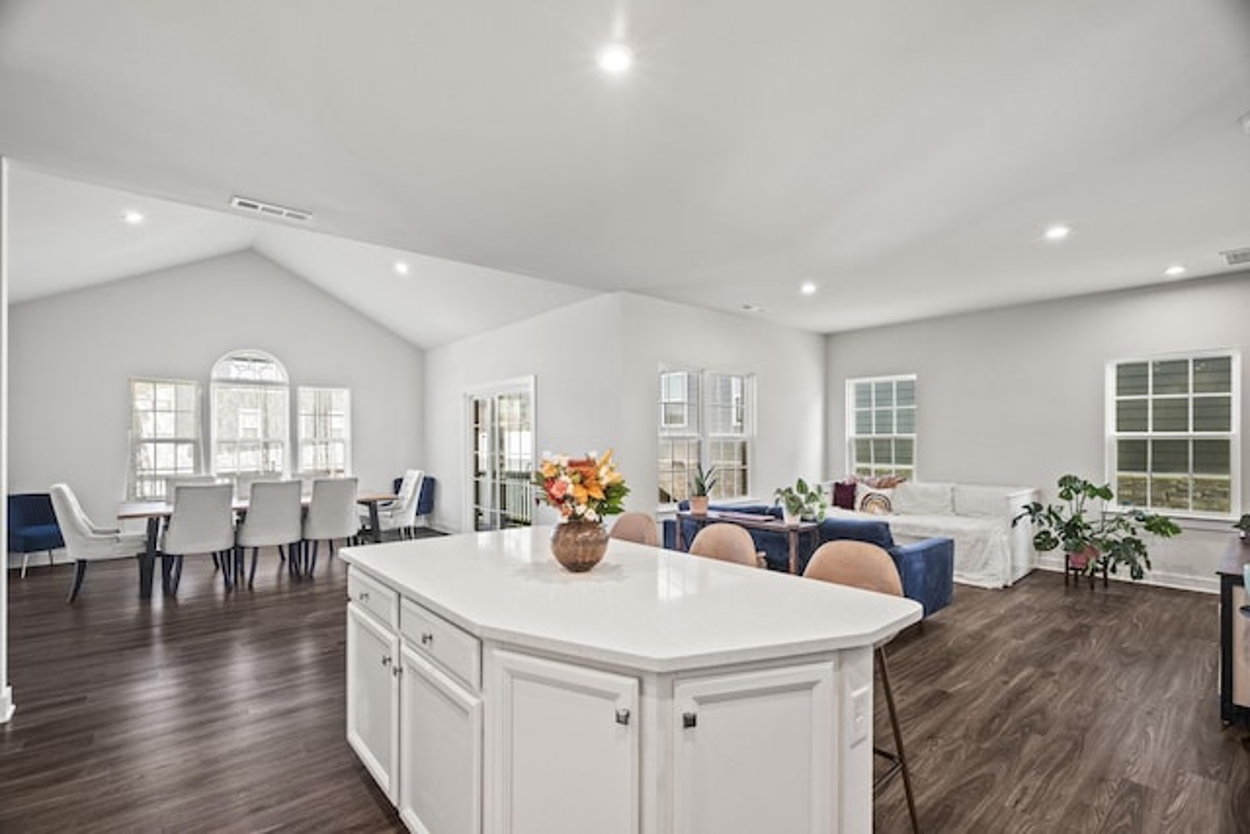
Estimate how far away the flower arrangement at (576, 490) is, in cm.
219.3
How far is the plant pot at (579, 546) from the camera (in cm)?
221.7
